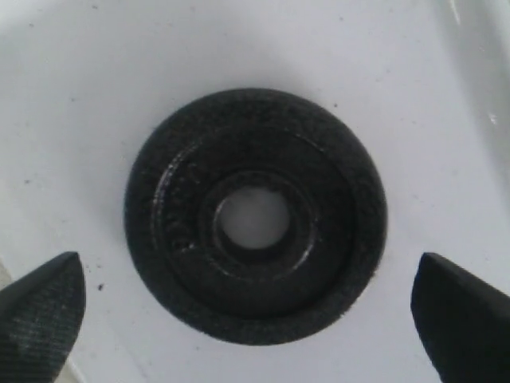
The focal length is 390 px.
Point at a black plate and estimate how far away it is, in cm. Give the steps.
Position in the image: (335, 183)
Edge pixels: (124, 217), (386, 217)
Size in pixels = 386 − 124 = 262 px
Real size ≈ 9.1 cm
Distance from the camera = focal length × real size ÷ size in pixels = 390 × 9.1 ÷ 262 = 13.5 cm
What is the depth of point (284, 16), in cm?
13.8
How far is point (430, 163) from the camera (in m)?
0.150
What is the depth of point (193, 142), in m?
0.132
